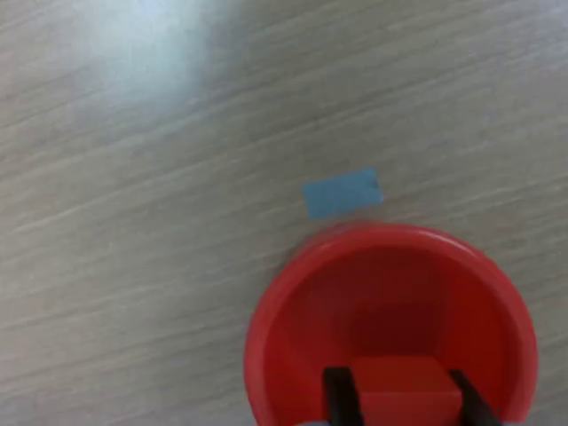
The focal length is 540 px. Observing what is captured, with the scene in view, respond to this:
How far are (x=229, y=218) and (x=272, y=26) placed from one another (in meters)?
0.087

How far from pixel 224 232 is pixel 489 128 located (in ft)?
0.415

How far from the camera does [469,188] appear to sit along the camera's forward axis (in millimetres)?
244

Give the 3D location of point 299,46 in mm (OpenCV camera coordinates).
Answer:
(7, -73, 237)

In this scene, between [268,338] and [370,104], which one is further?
[370,104]

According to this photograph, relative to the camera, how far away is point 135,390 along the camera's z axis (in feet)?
0.851

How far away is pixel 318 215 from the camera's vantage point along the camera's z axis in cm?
24.7

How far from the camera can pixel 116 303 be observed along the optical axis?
254 mm

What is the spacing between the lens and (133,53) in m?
0.238

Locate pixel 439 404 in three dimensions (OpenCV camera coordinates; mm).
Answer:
(38, 46, 133)

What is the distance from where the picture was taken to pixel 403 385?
13.7cm

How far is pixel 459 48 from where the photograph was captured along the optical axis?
236mm

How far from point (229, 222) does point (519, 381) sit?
0.133 m

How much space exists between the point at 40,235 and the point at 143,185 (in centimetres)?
5.3

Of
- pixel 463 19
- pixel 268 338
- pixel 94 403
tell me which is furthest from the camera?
pixel 94 403

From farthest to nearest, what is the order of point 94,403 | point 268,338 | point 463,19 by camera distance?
point 94,403 > point 463,19 > point 268,338

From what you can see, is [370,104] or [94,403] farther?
[94,403]

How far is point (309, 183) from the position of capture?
0.245 metres

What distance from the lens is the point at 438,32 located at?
235 mm

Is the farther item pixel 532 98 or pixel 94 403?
pixel 94 403

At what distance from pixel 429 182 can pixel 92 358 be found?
0.578 ft

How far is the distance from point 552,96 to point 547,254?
0.070 meters

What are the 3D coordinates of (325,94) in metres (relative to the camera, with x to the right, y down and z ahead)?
(0.019, -0.053, 0.239)
